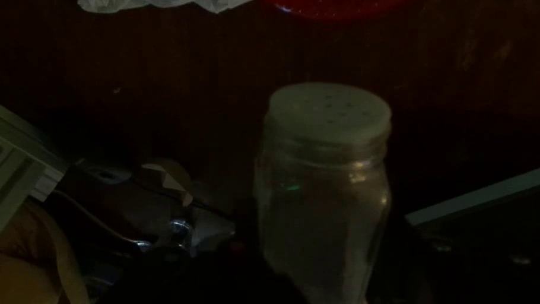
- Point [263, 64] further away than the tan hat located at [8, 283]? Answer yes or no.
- no
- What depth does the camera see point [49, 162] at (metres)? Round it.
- Looks like 0.48m.
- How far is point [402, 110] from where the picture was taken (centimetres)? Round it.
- 40cm, roughly.
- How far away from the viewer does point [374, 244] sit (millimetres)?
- Estimated at 153mm.
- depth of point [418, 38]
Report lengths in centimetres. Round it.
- Approximately 35cm.
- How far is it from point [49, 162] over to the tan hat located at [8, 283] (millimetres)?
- Approximately 232mm.
